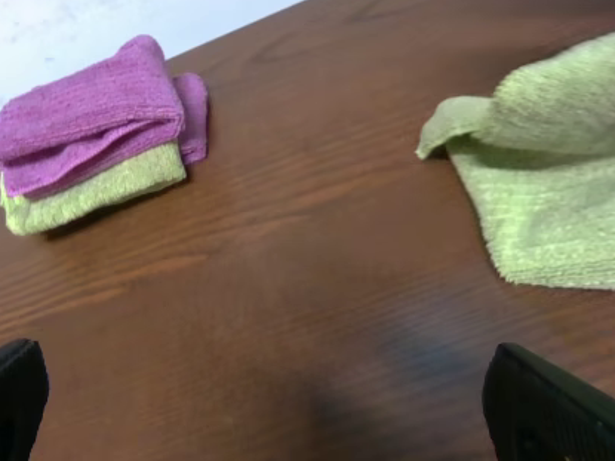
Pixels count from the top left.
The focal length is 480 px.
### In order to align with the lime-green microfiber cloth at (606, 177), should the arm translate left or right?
Right

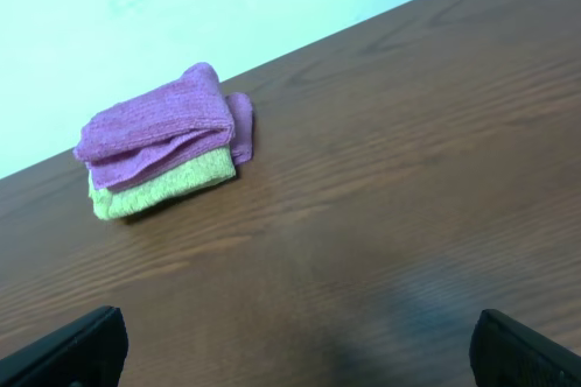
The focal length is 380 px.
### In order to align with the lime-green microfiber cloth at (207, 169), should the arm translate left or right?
Left

